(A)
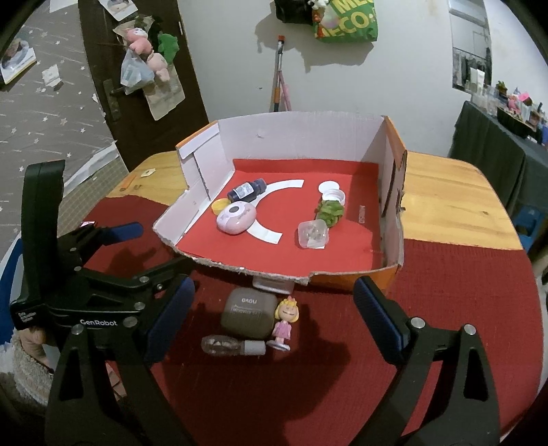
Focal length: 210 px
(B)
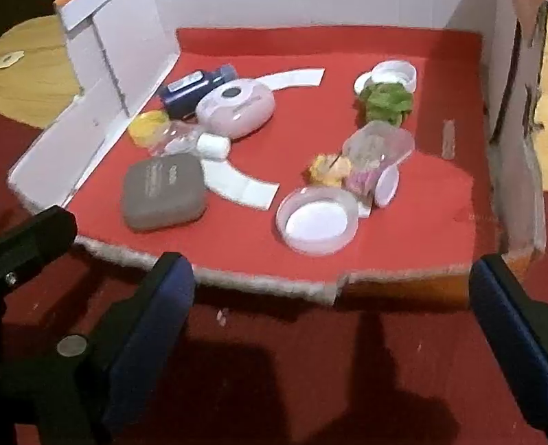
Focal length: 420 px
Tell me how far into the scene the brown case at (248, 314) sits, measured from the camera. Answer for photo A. 177 mm
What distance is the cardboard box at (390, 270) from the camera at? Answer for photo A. 144 mm
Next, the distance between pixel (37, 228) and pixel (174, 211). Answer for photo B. 94 mm
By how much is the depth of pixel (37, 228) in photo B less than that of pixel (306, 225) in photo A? 106 mm
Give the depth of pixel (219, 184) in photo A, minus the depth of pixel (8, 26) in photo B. -626 mm
